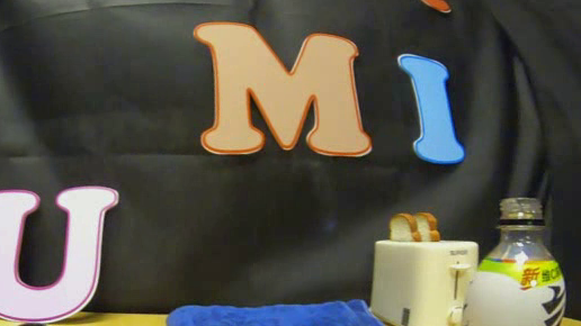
- Does the camera see pixel (x=345, y=184) from a shorter distance than pixel (x=144, y=269)?
- no
- I'd like to know the distance between pixel (x=88, y=156) and pixel (x=63, y=207). Measure in cm.
- 12.5cm
- If I'm looking through this camera, how far away is pixel (x=151, y=231) in cm?
- 61.4cm
- camera to pixel (x=384, y=187) distance pls
Measure in cm.
- 75.9cm
- From the camera's point of view, is pixel (x=88, y=156) more than 100cm away?
- no
